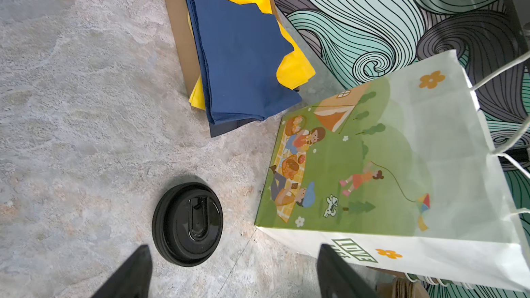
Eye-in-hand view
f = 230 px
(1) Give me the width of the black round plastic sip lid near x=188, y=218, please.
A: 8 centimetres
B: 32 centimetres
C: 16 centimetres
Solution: A: 8 centimetres
